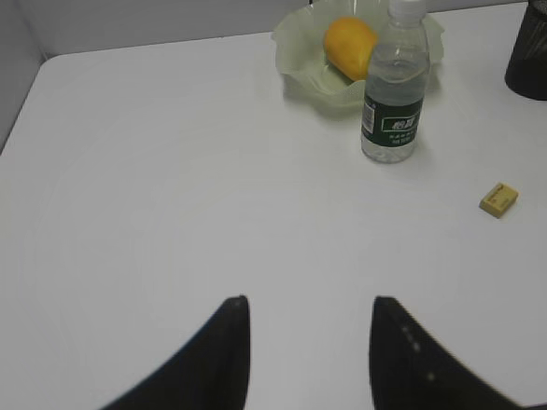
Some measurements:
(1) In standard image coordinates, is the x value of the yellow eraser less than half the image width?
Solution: no
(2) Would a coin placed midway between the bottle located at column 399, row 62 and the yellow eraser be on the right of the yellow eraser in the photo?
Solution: no
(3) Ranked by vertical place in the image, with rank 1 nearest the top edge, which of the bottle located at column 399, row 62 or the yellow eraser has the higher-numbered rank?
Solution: the yellow eraser
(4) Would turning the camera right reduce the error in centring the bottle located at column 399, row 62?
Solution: yes
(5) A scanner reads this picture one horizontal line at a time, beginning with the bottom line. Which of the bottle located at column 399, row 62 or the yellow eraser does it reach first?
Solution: the yellow eraser
